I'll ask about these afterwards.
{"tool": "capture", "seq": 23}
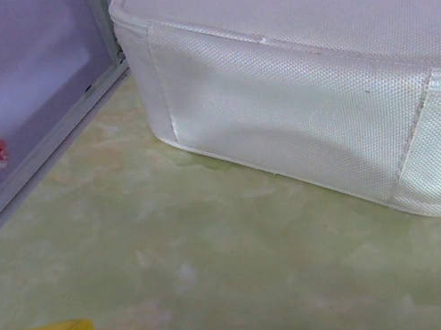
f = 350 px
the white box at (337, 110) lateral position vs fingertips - right 3.3 centimeters
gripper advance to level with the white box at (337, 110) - 10.9 centimeters
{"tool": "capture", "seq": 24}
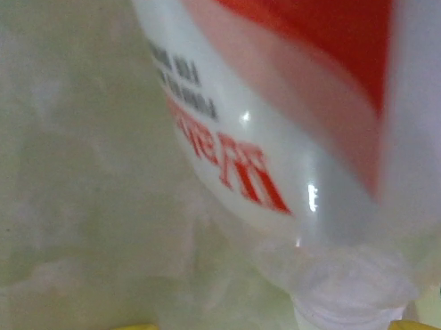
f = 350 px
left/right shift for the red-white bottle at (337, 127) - right 1.5 centimeters
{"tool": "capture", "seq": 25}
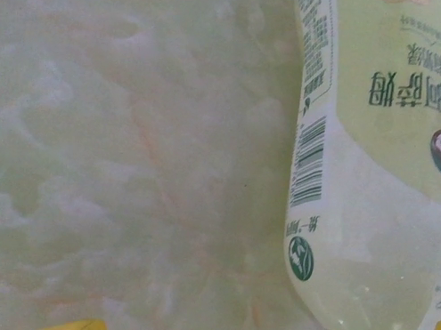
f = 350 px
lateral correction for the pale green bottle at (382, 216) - right
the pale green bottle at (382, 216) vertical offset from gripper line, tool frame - up 2.5 centimeters
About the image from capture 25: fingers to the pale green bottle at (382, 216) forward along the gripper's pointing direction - 1.2 centimeters
